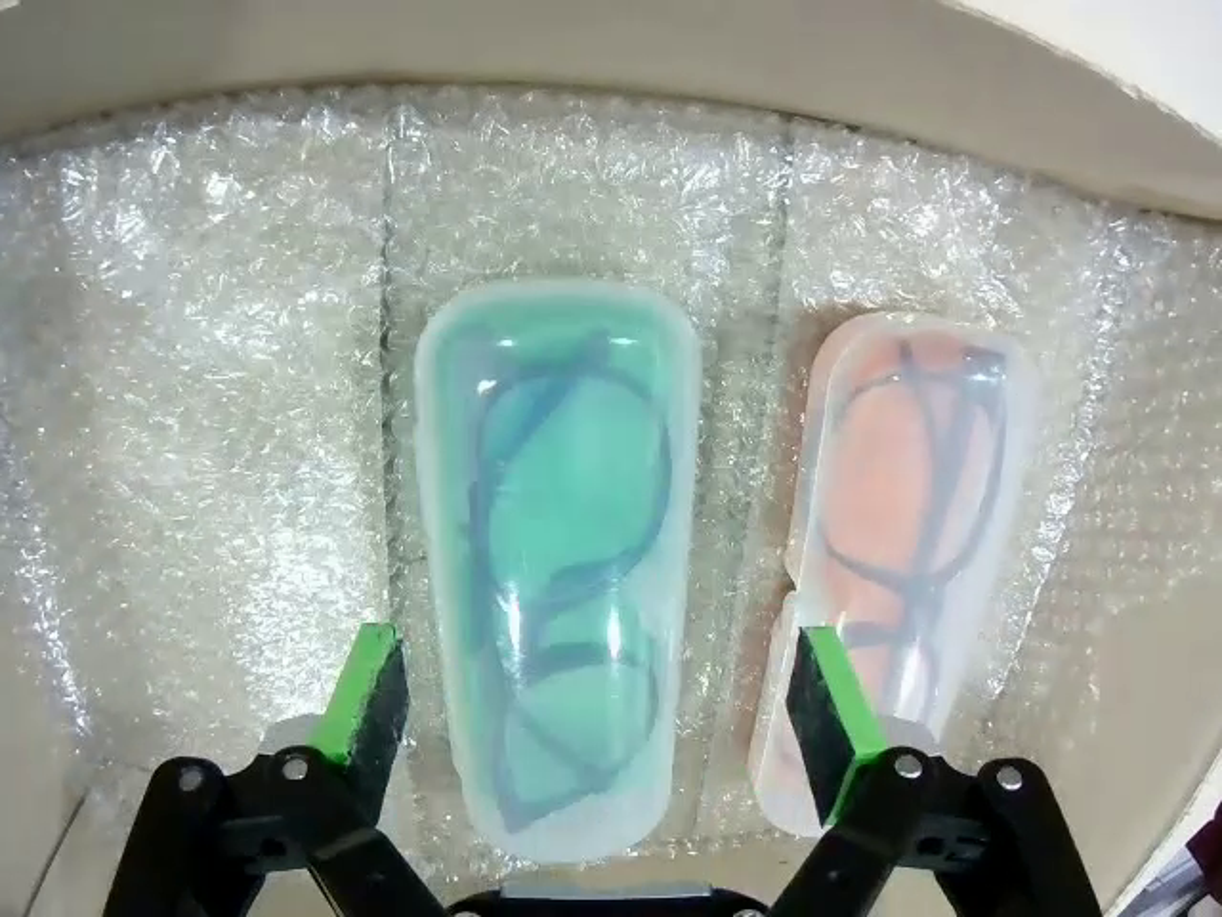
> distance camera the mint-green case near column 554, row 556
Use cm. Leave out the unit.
16.3
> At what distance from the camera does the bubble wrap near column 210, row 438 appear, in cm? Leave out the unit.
15.6
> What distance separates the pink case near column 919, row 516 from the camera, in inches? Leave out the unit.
6.7
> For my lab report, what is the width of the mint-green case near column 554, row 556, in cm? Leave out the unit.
6.7
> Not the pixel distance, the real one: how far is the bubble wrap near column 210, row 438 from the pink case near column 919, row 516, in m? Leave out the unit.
0.185
